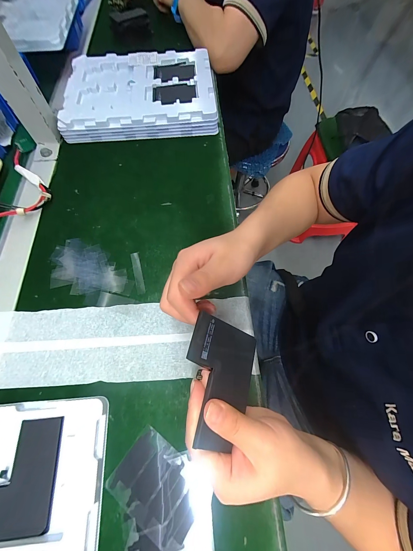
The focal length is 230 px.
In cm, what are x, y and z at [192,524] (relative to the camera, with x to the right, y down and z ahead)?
(-1.3, 22.7, 21.0)

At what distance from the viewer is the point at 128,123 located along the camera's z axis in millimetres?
397

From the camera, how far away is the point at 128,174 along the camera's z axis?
38.9 centimetres

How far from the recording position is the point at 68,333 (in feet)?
0.92

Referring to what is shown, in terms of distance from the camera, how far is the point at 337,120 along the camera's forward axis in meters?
0.84

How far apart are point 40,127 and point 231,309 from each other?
17.07 inches

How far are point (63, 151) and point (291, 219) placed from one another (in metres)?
0.41

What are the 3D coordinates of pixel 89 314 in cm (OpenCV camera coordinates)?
(-14.9, 5.0, 29.2)

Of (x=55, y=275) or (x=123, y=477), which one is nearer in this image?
(x=123, y=477)

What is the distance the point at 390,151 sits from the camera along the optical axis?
230mm

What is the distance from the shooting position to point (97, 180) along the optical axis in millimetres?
386

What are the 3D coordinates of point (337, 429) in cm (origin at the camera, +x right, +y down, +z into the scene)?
(15.3, 17.9, 26.8)

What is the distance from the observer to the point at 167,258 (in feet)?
1.06

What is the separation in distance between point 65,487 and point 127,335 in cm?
14.7

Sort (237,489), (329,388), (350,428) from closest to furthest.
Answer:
(237,489) → (350,428) → (329,388)

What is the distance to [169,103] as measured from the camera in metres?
0.42

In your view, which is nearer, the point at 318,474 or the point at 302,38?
the point at 318,474

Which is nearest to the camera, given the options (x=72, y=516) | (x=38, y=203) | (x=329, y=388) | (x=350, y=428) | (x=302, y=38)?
(x=72, y=516)

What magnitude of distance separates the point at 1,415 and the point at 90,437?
0.10 m

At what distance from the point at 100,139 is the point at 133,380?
0.41 metres

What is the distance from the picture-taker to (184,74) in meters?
0.45

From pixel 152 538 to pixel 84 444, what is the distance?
0.333 ft
